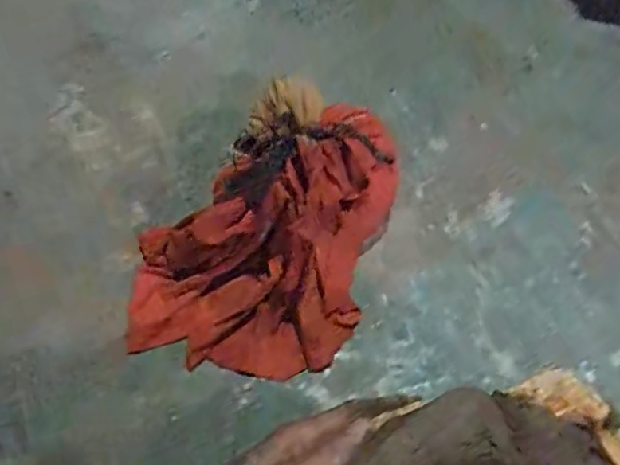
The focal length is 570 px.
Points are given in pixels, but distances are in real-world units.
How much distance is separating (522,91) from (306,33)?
29.5cm

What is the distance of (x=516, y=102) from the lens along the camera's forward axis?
632 millimetres

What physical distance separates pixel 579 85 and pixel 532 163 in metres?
0.12

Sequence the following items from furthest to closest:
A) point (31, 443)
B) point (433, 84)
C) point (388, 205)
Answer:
point (433, 84) > point (388, 205) > point (31, 443)

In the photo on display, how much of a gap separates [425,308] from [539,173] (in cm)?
20.0

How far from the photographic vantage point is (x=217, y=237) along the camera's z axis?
49.5cm

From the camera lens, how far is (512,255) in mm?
539

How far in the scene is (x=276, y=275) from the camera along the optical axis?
19.49 inches

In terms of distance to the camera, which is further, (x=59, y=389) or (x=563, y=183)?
(x=563, y=183)

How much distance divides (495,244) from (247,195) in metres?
0.24

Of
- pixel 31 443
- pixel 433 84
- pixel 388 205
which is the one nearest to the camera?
pixel 31 443

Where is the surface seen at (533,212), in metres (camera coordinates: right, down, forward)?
(0.221, -0.020, 0.565)

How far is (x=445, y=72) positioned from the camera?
632mm

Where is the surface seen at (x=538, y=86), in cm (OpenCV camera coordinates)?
(25.5, -16.3, 63.8)

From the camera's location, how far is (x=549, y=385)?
34.3 cm

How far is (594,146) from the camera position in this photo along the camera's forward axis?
60.2cm

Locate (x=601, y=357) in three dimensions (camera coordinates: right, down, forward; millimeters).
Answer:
(250, 108, 490)

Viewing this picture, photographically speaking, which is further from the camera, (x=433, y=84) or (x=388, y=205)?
(x=433, y=84)

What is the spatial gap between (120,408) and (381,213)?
29.2 cm

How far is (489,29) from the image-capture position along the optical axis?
0.66 meters

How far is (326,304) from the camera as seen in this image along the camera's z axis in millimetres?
500

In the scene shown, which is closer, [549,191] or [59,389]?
[59,389]
